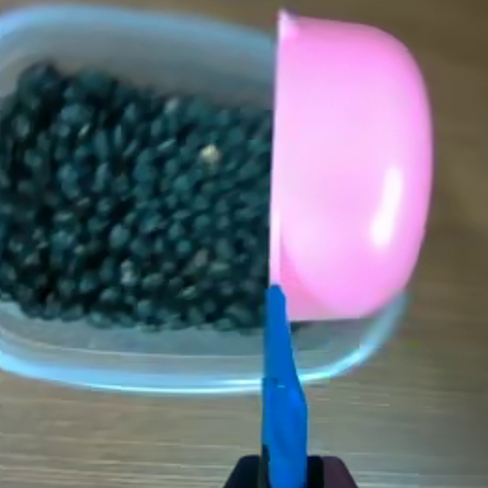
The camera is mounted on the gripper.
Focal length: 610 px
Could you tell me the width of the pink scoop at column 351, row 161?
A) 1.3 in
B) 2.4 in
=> A)
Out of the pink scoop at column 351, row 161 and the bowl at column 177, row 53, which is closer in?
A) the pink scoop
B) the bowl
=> A)
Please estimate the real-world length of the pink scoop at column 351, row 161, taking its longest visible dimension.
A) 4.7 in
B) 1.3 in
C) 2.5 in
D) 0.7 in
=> C)
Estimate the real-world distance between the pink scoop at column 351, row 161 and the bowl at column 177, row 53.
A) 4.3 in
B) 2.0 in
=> A)
